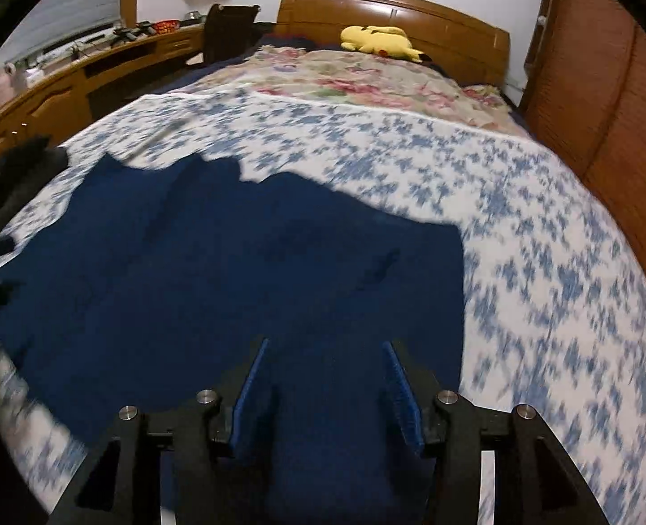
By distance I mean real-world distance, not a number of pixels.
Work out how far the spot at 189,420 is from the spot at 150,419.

18 mm

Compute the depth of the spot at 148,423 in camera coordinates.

65 mm

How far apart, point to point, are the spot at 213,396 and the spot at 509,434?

95 mm

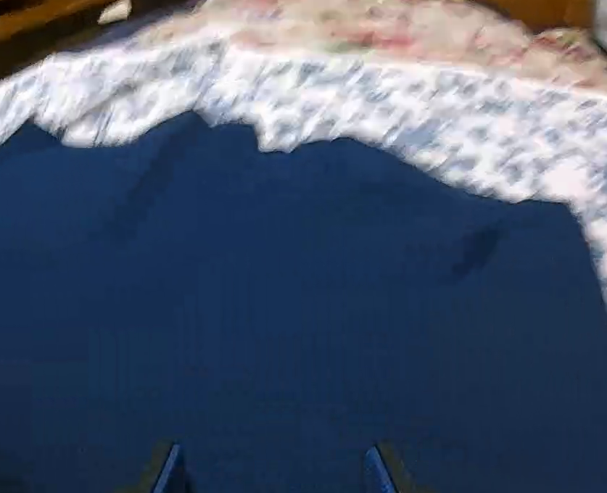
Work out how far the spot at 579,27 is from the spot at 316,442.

1770 mm

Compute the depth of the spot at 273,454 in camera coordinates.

149 mm

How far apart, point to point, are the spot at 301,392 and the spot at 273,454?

28 mm

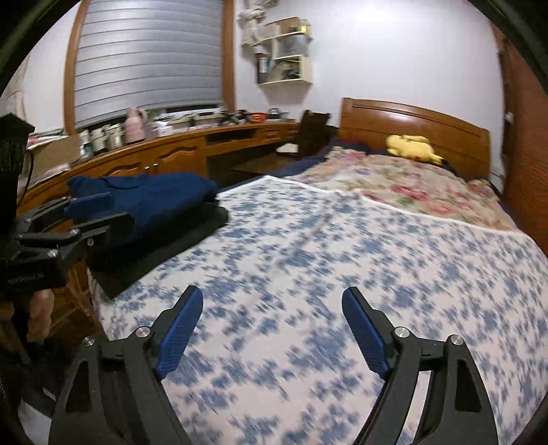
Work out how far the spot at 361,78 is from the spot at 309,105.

552 mm

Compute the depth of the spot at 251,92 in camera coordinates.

1726 mm

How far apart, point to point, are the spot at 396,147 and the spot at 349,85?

714 mm

